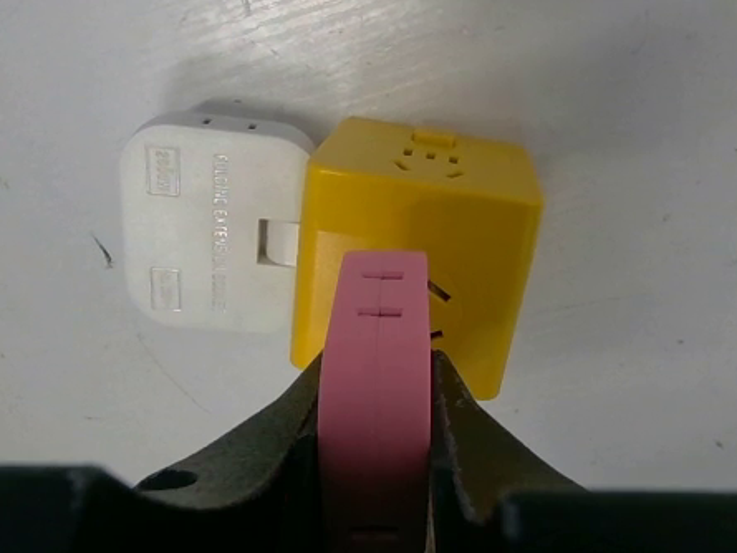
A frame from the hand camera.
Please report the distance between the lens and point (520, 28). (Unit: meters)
0.190
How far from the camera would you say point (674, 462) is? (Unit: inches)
9.7
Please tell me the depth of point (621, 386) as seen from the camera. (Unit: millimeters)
235
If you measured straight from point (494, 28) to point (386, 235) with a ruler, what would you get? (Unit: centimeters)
7.9
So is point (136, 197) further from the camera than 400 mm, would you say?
Nope.
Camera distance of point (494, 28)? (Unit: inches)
7.5
